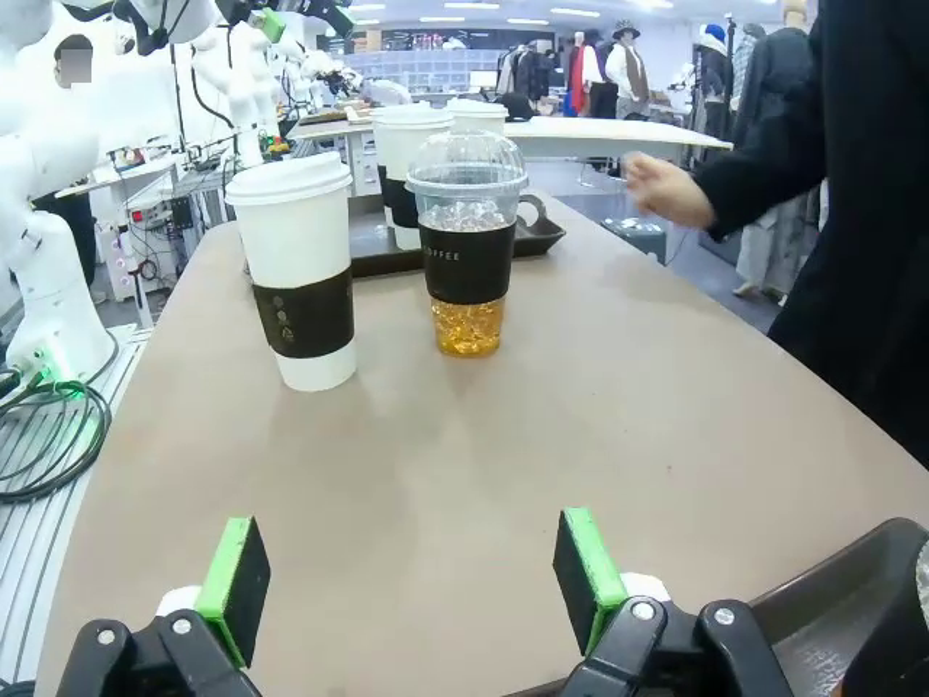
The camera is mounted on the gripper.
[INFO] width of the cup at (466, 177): 7.1 cm
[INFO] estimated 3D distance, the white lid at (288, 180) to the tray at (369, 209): 50.6 cm
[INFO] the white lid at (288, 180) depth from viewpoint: 30.7 cm
